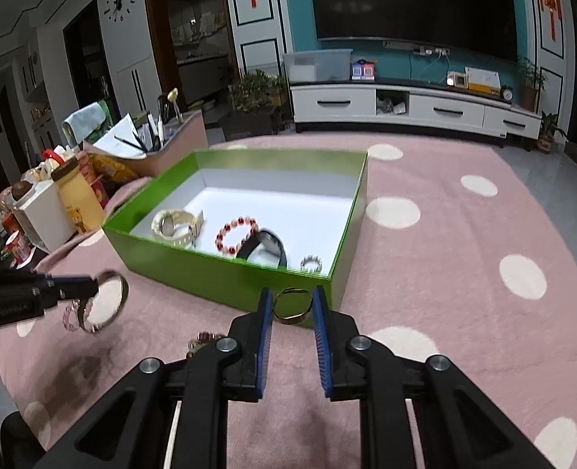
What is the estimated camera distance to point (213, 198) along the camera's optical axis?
15.82 inches

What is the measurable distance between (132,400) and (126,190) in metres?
0.509

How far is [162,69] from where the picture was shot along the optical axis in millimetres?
2018

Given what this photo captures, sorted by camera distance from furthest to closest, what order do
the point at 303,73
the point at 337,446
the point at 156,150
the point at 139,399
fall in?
the point at 303,73 → the point at 156,150 → the point at 337,446 → the point at 139,399

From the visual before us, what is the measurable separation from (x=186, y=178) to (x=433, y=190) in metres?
0.384

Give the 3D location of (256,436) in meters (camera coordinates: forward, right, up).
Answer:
(0.146, -0.024, -0.146)

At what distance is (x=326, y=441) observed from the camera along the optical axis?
0.452 ft

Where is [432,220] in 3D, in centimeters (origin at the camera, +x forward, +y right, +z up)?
(29.7, 18.3, 1.6)

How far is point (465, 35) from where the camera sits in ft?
3.811

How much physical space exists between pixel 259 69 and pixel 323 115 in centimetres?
73.0

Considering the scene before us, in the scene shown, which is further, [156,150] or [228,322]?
[156,150]

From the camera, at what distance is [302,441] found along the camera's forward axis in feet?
0.458

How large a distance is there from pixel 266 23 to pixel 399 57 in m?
1.088

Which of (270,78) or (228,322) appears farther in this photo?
(270,78)

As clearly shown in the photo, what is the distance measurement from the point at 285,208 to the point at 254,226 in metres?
0.052

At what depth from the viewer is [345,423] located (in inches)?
5.76

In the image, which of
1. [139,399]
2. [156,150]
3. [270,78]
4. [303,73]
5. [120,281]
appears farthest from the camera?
[270,78]

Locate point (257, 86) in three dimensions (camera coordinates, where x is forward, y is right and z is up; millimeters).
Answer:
(1758, -243, 1131)

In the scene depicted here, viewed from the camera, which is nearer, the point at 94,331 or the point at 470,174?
the point at 94,331

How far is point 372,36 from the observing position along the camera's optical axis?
4.720 ft

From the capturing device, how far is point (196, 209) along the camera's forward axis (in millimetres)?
384

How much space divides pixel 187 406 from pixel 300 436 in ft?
0.455

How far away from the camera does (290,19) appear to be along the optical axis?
1522 mm
